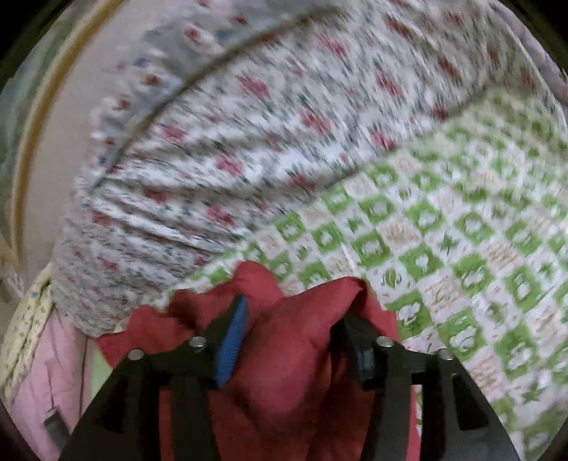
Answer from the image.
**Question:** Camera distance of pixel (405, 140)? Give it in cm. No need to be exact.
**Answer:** 28 cm

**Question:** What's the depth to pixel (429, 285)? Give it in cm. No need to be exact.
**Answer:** 17 cm

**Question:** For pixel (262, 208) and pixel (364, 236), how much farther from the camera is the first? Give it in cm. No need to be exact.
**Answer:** 9 cm

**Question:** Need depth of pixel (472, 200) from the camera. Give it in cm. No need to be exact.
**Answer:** 18 cm

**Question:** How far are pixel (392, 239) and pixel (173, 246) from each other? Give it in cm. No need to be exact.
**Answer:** 35 cm

